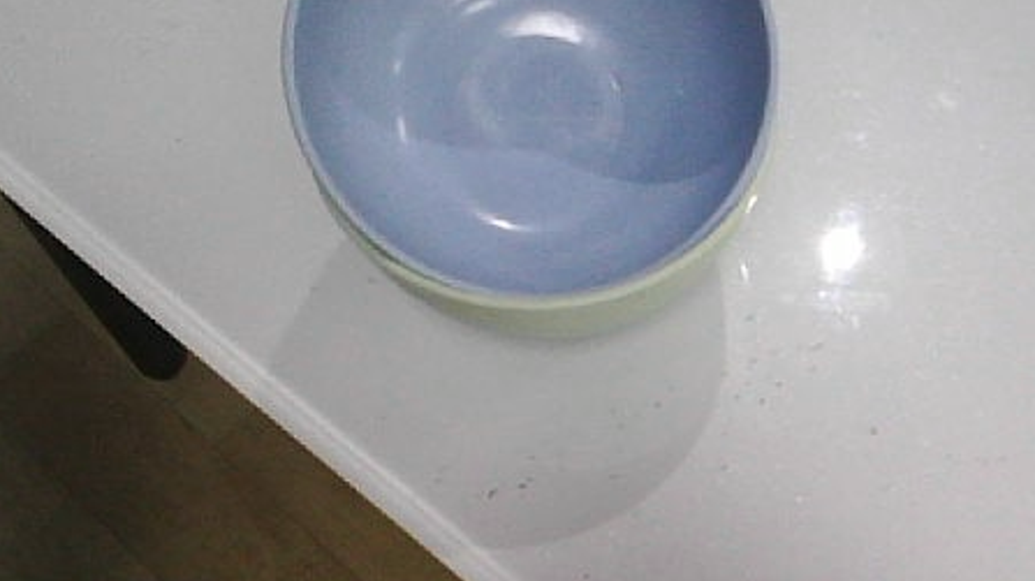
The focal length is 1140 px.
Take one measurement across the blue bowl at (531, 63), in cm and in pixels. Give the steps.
Physical span ≈ 13.2 cm
Opposite edges: (285, 75), (772, 75)
Span in the image = 772 - 285 = 487 px
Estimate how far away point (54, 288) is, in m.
1.23
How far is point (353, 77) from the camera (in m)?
0.33
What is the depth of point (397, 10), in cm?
34.3
